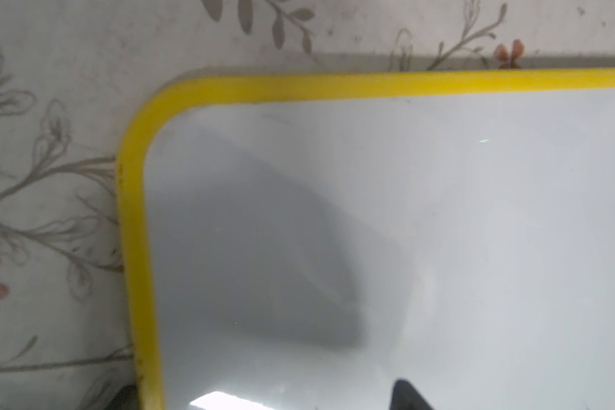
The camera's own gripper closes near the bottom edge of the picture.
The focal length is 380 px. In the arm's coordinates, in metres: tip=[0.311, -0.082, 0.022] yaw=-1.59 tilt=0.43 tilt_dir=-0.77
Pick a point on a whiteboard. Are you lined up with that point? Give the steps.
Whiteboard: pixel (502, 248)
Going straight down, the gripper lands at: (252, 377)
Gap right in the picture ≈ 0.082 m
Gap up in the picture ≈ 0.027 m
Picture right, in the arm's axes = (cos(yaw), sin(yaw)) = (cos(-1.59), sin(-1.59)) = (-0.019, -1.000)
Picture up, in the arm's axes = (-sin(yaw), cos(yaw)) = (1.000, -0.019)
Move = gap right * picture right + gap up * picture up = 0.082 * (-0.019, -1.000) + 0.027 * (1.000, -0.019) = (0.025, -0.083) m
Goal = tip + move = (0.311, -0.082) + (0.025, -0.083) = (0.336, -0.165) m
Length of the move = sqrt(0.025^2 + (-0.083)^2) = 0.087 m
Lined up (within 0.02 m)? 0.087 >= 0.02, so no
